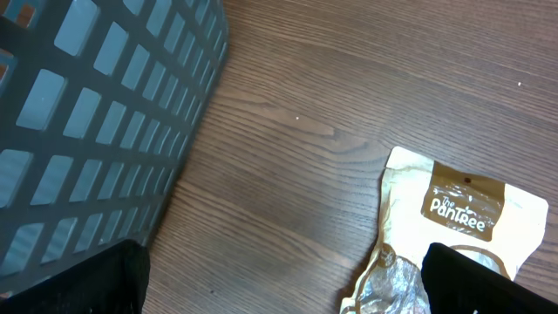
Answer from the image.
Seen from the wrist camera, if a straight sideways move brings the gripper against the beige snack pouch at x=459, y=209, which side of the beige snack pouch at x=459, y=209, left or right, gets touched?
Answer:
Left.
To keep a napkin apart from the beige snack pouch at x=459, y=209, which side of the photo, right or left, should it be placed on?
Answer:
Left.
